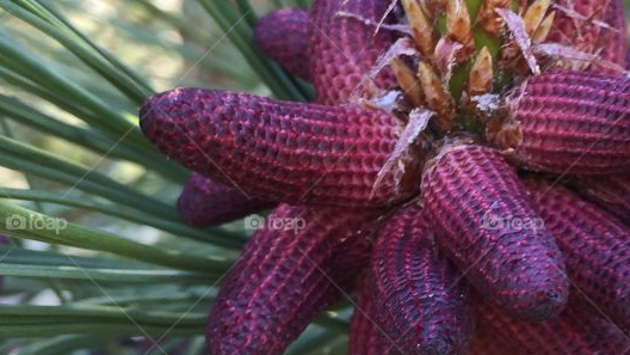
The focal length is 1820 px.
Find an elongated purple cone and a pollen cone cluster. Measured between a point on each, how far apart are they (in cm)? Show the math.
Elongated purple cone: pixel (282, 147), depth ≈ 18.7 cm
Pollen cone cluster: pixel (471, 158), depth ≈ 19.2 cm
Offset in the image plane ≈ 1.9 cm
Depth offset = 19.2 − 18.7 = 0.5 cm
Total distance = √(offset in the image plane² + depth offset²) = √(1.9² + 0.5²) = 2.0 cm
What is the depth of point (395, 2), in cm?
20.0
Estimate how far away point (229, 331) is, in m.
0.18
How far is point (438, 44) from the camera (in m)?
0.20
